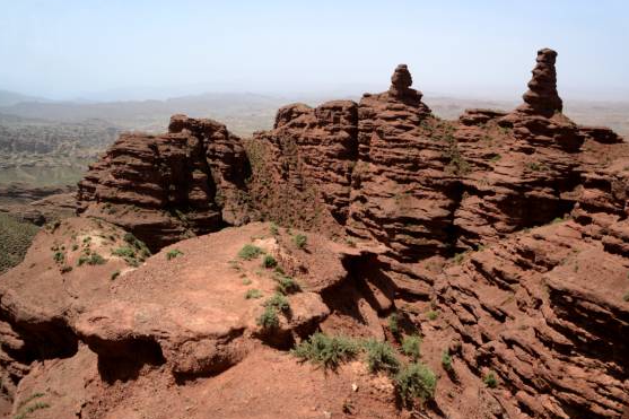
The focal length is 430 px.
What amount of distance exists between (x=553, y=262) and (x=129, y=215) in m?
40.3

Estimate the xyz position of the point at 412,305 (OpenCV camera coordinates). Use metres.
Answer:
(8.92, 8.71, 38.60)

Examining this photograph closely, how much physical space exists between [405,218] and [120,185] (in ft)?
103

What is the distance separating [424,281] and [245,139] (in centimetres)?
3654

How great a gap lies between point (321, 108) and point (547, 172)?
2742cm

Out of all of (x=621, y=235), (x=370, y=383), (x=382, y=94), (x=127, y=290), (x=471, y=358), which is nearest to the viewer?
(x=370, y=383)

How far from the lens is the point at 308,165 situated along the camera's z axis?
5404cm

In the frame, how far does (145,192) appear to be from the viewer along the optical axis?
48.1 m

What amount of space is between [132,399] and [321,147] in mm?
41257

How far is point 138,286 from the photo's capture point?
17231 mm

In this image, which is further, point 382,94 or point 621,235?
point 382,94

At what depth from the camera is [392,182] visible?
43904mm

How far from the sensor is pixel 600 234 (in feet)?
82.9

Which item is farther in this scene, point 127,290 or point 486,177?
point 486,177

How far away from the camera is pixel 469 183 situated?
40.1 m

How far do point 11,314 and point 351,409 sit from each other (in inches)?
1150

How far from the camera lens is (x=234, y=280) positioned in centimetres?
1669

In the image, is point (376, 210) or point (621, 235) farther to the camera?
point (376, 210)

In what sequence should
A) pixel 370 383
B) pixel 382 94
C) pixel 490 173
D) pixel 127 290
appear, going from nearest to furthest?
pixel 370 383 → pixel 127 290 → pixel 490 173 → pixel 382 94

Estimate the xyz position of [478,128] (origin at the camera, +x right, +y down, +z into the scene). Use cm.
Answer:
(1634, -812, 4251)

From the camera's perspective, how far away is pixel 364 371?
12.7m

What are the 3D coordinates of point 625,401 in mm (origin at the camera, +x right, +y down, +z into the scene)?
(14781, 9135, 20139)

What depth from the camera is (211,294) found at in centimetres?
1559
